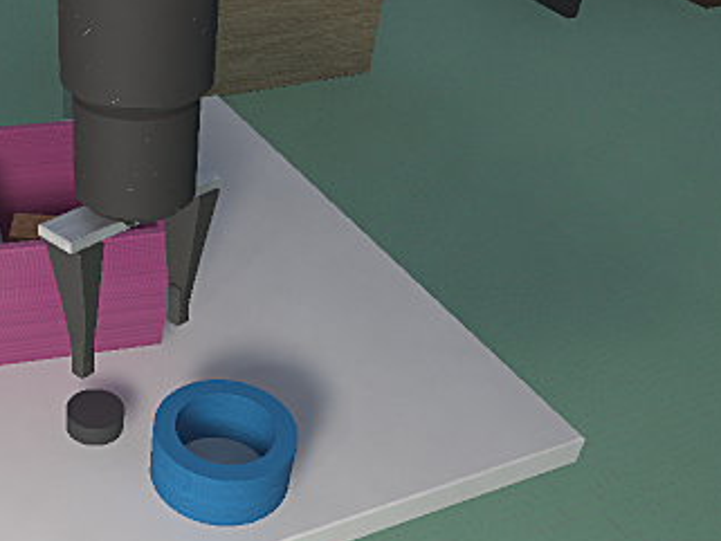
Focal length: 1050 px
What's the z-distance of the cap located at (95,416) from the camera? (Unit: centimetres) 79.7
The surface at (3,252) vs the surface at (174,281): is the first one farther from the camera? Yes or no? yes
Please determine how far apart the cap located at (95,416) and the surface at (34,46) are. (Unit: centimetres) 218.6
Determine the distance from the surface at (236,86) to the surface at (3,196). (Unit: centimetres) 174.8
